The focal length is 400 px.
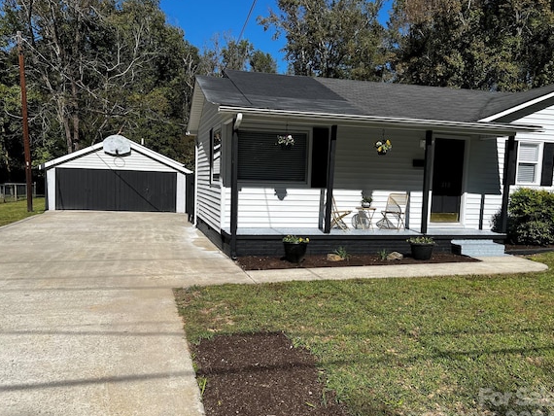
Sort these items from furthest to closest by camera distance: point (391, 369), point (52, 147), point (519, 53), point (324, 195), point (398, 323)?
1. point (52, 147)
2. point (519, 53)
3. point (324, 195)
4. point (398, 323)
5. point (391, 369)

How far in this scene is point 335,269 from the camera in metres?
6.50

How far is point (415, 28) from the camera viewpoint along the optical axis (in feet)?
73.4

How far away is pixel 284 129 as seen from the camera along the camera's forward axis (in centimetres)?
793

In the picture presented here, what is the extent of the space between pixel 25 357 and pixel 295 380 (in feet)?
6.93

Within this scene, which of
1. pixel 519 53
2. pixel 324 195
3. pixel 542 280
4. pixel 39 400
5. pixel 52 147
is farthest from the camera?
pixel 52 147

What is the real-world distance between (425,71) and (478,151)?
1468 cm

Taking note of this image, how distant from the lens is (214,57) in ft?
114

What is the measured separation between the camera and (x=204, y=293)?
4.97 meters

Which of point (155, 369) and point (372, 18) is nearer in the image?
point (155, 369)

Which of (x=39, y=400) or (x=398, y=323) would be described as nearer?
(x=39, y=400)

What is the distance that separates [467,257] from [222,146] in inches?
205

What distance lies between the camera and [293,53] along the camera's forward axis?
28.1m

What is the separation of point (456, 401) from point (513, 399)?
0.40m

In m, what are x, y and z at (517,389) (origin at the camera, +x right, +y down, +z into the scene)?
(1.64, 1.24, 2.78)

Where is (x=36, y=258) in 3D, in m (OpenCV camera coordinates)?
(-4.13, 0.86, 6.83)

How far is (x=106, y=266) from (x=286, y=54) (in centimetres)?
2518

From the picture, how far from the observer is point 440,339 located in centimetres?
359

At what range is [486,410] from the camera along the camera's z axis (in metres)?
2.52

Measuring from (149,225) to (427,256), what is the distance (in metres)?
8.43

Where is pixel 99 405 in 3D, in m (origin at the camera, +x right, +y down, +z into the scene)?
(-1.10, 1.22, 2.46)

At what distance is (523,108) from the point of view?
905 centimetres

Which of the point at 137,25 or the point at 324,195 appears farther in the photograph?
the point at 137,25
